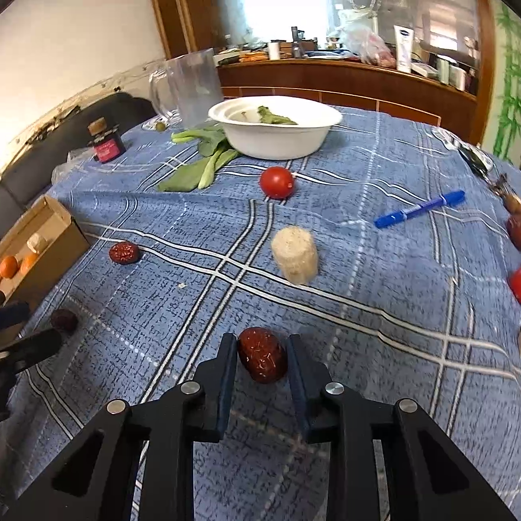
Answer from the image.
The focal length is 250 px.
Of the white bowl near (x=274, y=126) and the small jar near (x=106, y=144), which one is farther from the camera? The small jar is farther.
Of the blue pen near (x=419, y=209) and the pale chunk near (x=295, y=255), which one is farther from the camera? The blue pen is farther.
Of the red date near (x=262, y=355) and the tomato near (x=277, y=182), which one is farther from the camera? The tomato is farther.
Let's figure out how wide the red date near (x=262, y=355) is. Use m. Around 0.021 m, I'd say.
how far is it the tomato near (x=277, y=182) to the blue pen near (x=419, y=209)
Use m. Roughly 0.128 m in a straight line.
